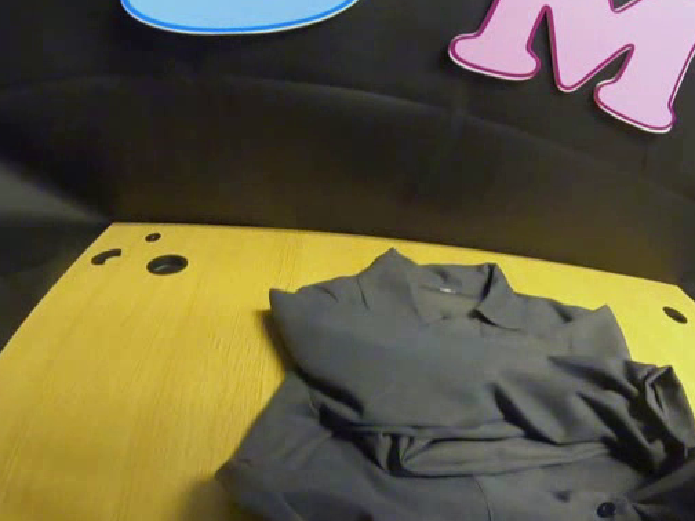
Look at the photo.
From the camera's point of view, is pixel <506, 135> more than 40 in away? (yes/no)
No.

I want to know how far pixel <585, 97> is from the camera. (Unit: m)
0.497 m.

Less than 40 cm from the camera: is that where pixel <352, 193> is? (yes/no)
No.

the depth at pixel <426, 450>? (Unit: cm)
29.9 cm.

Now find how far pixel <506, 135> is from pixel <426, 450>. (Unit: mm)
465 mm.

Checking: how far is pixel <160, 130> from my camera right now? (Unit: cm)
52.4 cm.

